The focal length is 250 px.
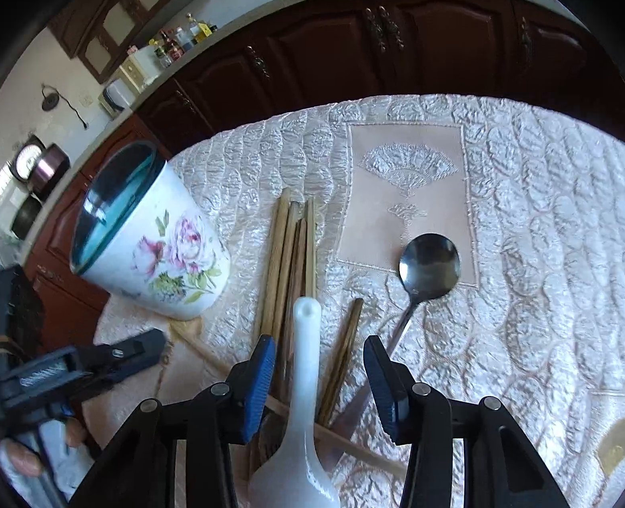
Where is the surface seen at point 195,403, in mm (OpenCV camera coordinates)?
(-38, 47, 62)

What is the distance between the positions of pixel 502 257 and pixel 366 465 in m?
0.152

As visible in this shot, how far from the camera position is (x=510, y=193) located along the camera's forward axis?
5.36 inches

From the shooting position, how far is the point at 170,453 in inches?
1.85

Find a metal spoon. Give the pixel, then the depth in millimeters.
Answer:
(430, 260), 136 millimeters

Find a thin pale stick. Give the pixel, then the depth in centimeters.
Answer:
(352,440), 10.6 centimeters

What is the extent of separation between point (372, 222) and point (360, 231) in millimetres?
11

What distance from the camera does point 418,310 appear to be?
136mm

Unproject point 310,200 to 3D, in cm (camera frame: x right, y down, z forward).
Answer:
(-0.2, -4.8, 21.5)

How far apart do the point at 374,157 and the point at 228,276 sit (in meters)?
0.165

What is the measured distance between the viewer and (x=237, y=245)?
0.753 ft

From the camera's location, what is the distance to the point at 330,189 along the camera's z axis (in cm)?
20.9

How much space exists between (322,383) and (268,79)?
90.9cm

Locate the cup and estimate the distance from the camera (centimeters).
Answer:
[160, 252], 14.4 centimeters

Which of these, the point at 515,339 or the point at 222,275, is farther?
the point at 222,275

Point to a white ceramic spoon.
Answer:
(306,356)

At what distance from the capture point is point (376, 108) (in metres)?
0.190

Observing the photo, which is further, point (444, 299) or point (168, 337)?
point (168, 337)

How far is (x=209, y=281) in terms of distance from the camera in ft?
0.634

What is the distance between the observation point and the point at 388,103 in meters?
0.187
